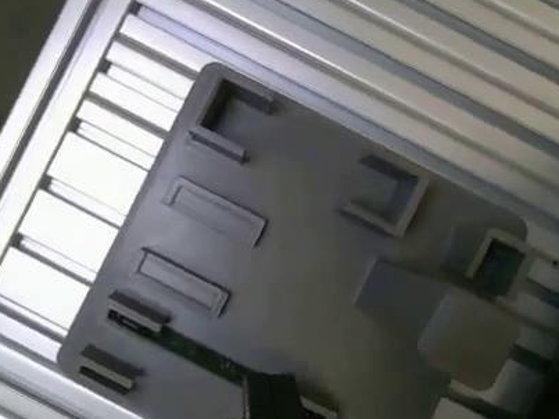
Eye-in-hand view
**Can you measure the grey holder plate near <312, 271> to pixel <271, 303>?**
roughly 31 mm

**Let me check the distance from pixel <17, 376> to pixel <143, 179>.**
Looks like 146 mm.

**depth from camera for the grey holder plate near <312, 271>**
Somewhere near 325 mm.

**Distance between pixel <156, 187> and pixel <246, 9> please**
My estimate is 122 mm.

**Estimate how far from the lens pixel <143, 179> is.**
I'd estimate 326 mm.

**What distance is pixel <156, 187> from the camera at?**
Around 319 mm.

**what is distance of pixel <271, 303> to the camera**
About 323 mm from the camera.

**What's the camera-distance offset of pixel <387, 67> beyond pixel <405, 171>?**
Roughly 45 mm.

